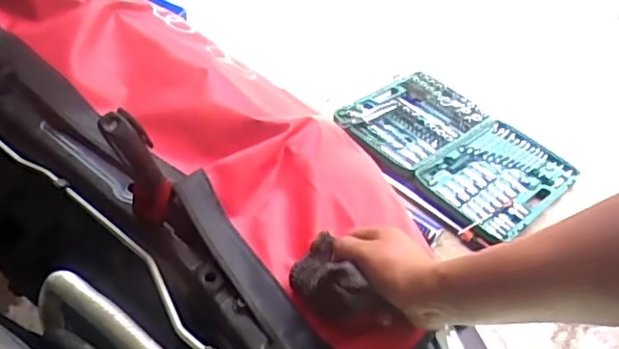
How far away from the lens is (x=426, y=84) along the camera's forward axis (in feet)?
6.823

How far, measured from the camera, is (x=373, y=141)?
1829 millimetres

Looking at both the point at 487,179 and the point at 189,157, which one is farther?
the point at 487,179

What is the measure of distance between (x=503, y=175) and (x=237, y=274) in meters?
1.360

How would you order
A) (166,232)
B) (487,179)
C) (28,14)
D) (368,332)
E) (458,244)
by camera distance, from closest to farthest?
(368,332) → (166,232) → (28,14) → (458,244) → (487,179)

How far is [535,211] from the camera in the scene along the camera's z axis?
1.715m

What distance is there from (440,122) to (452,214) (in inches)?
15.55

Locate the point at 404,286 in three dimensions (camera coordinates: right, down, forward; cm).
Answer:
(8.5, 10.0, 54.9)

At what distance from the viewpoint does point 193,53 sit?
85.5cm

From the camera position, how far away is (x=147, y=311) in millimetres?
681

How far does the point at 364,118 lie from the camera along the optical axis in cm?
184.4

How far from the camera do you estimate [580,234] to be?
461mm

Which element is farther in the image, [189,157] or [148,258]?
[189,157]

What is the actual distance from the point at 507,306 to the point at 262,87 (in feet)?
1.626

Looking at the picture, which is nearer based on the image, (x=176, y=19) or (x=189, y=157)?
(x=189, y=157)

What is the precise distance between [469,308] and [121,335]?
12.58 inches

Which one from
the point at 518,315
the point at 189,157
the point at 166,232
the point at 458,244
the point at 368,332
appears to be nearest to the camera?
the point at 518,315

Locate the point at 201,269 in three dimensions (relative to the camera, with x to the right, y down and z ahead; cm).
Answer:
(-10.8, 9.6, 61.8)

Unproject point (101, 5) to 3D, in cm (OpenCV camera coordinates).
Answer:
(-28.9, -23.5, 85.3)

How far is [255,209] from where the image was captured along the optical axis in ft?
2.189

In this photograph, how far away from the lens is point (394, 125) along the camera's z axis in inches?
73.26

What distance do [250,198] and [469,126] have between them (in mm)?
1428
